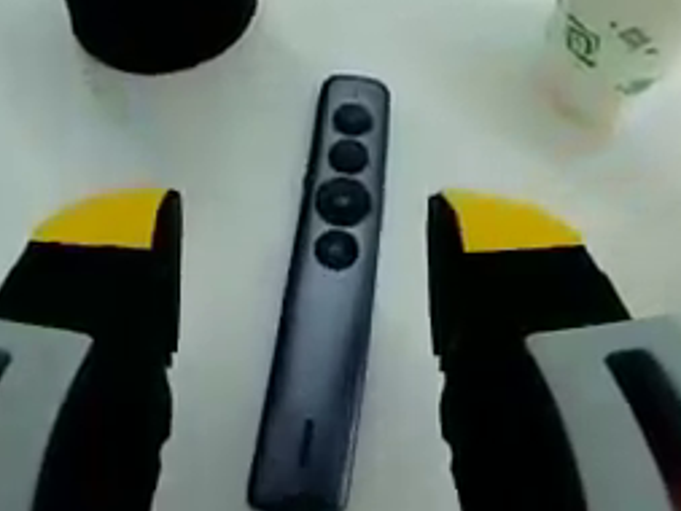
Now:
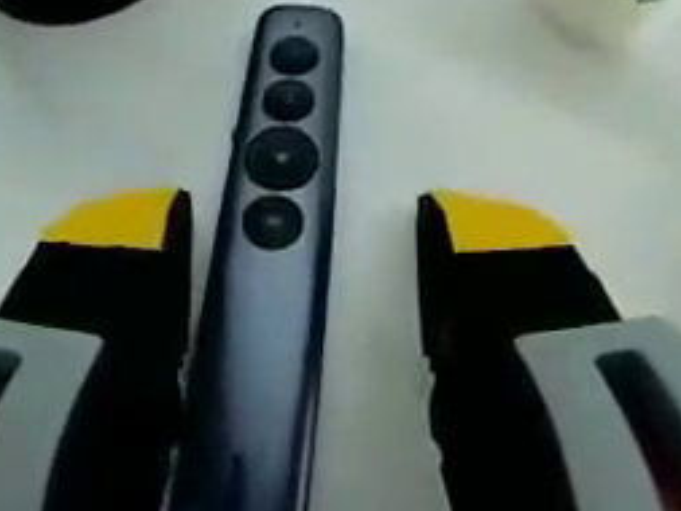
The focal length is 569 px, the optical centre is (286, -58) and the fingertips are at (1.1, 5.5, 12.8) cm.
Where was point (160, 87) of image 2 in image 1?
[237, 134]
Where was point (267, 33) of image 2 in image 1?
[330, 98]
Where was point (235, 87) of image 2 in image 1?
[303, 140]
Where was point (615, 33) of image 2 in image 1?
[604, 115]
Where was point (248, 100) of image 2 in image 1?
[316, 154]
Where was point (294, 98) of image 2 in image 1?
[353, 155]
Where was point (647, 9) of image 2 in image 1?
[632, 98]
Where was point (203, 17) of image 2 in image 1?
[271, 76]
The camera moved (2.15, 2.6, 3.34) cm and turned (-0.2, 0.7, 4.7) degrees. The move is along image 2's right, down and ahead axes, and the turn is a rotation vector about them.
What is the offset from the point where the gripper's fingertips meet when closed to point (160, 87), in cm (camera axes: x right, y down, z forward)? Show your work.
Match in image 1: (237, 134)
Lens distortion: small
With the camera's turn undone = (237, 134) rotated by (0.2, -0.7, -4.7) degrees = (246, 136)
Disparity in x = 246 - 160 = 86 px
Pixels from centre = 246 - 286 = -40 px
Depth = (focal length * move right - pixels from centre * move ahead) / disparity = (569 * 2.15 - (-40) * 3.34) / 86 = (1223.35 - (-133.6)) / 86 = 1356.95 / 86 = 15.8 cm
Right of the camera ~ -3.6 cm
Down from the camera ~ 4.2 cm
Offset = (right, down, depth) - fingertips = (-3.6, 4.2, 15.8) - (1.1, 5.5, 12.8) = (-4.7, -1.3, 3.0) cm
If I closed now, would that point be between the fingertips? no
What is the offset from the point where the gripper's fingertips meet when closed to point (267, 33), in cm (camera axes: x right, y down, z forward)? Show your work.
Match in image 1: (330, 98)
Lens distortion: small
With the camera's turn undone = (330, 98) rotated by (0.2, -0.7, -4.7) degrees = (336, 92)
Disparity in x = 336 - 267 = 69 px
Pixels from centre = 336 - 286 = 50 px
Depth = (focal length * move right - pixels from centre * move ahead) / disparity = (569 * 2.15 - 50 * 3.34) / 69 = (1223.35 - 167) / 69 = 1056.35 / 69 = 15.3 cm
Right of the camera = (x - centre x) * depth / focal length = (267 - 286) * 15.3 / 569 = -0.5 cm
Down from the camera = (y - centre y) * depth / focal length = (33 - (-58)) * 15.3 / 569 = 2.4 cm
Offset = (right, down, depth) - fingertips = (-0.5, 2.4, 15.3) - (1.1, 5.5, 12.8) = (-1.6, -3.1, 2.5) cm
If I closed now, would that point be between the fingertips? no
